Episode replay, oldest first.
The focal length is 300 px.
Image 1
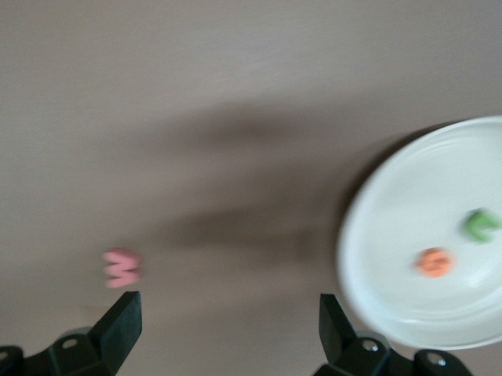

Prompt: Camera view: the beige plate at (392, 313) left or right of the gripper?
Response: right

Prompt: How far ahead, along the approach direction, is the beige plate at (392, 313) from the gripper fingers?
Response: 9.4 cm

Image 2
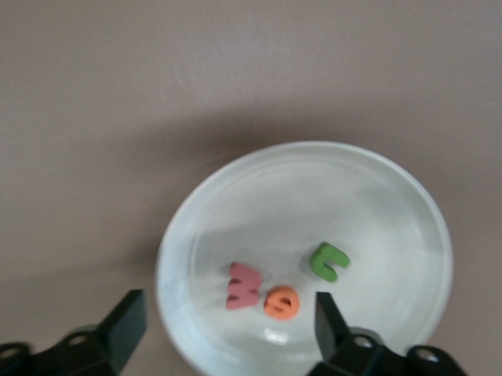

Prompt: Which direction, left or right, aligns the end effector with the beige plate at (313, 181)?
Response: right

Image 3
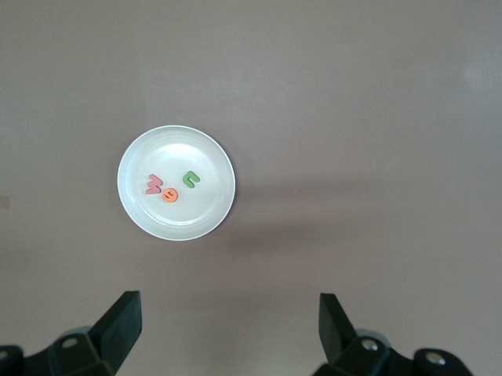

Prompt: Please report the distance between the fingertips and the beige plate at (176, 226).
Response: 39.9 cm

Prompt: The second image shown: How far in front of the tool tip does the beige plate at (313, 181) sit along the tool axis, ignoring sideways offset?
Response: 5.3 cm

